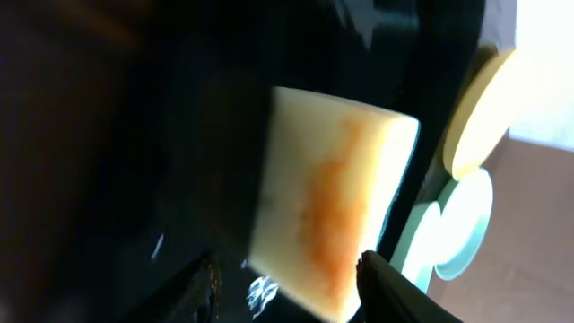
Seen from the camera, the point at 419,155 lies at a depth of 20.0 centimeters.
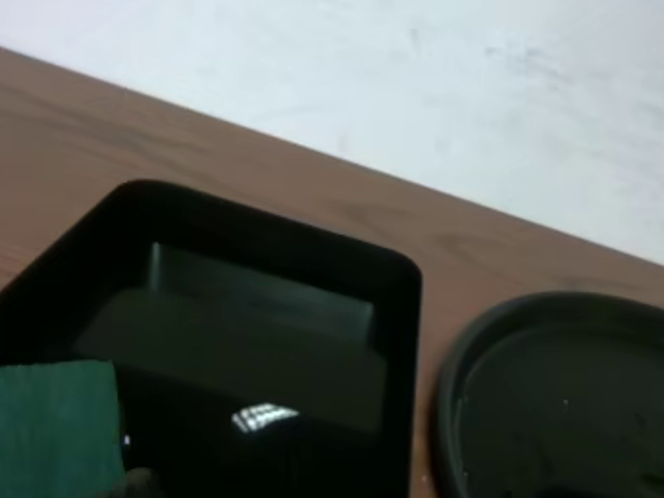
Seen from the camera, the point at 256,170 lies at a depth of 54.7 centimeters.
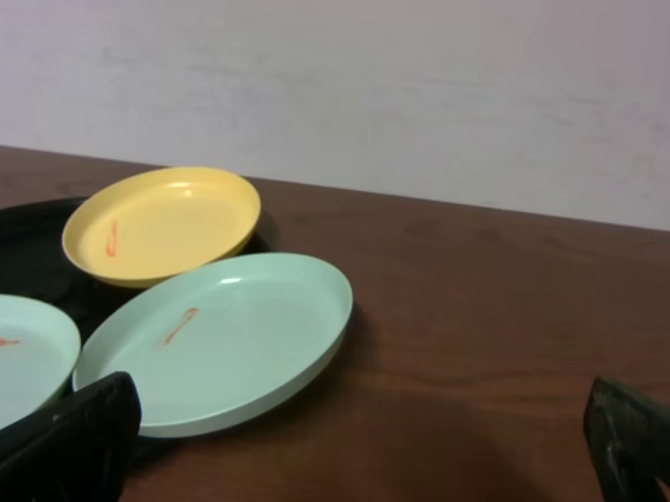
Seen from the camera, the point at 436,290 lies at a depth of 41.5 centimeters.
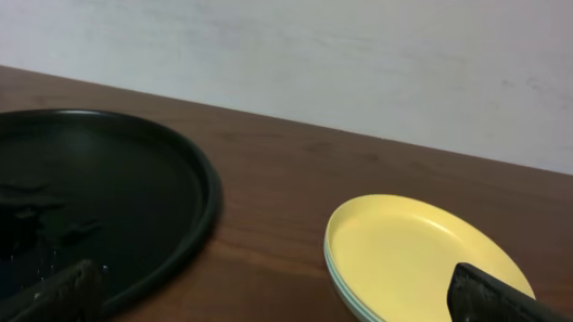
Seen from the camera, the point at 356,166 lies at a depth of 51.7 centimeters.
